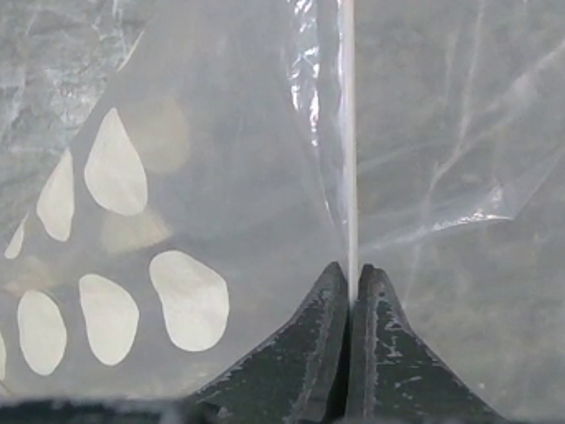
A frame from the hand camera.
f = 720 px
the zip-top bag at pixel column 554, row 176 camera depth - 0.341 m
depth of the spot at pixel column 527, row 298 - 0.329 m
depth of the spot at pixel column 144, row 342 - 0.326 m
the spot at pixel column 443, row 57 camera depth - 0.352 m
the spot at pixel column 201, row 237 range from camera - 0.332 m
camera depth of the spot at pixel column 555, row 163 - 0.342 m
